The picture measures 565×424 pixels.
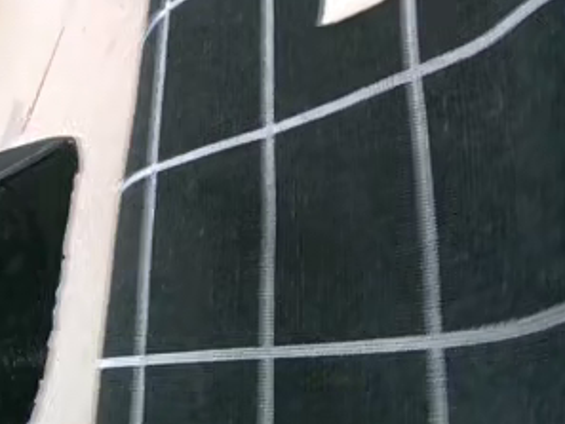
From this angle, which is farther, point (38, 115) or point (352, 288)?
point (38, 115)

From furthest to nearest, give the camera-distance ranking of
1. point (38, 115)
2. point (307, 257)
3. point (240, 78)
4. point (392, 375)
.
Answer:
1. point (38, 115)
2. point (240, 78)
3. point (307, 257)
4. point (392, 375)

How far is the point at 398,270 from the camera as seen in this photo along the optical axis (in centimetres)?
10.0

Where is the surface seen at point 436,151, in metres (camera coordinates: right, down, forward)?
(0.020, -0.008, 0.100)

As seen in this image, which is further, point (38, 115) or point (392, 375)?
point (38, 115)

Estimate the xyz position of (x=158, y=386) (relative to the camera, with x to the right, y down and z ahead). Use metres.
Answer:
(-0.022, 0.031, 0.139)

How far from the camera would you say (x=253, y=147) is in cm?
13.6

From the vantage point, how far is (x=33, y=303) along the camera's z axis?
0.281 ft

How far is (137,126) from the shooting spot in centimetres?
16.9

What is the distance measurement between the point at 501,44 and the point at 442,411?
46 millimetres

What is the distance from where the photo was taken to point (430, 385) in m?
0.09

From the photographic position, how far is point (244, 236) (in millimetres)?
132

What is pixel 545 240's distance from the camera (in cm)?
8.2

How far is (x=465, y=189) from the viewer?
0.09 meters

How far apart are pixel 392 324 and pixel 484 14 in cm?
4.3

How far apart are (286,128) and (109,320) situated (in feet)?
0.19

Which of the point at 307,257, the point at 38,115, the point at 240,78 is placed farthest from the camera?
the point at 38,115

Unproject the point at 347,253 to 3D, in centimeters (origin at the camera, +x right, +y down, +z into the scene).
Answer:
(0.9, 0.6, 11.0)

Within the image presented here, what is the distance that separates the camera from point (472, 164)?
0.306 feet

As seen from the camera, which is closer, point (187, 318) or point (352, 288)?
point (352, 288)
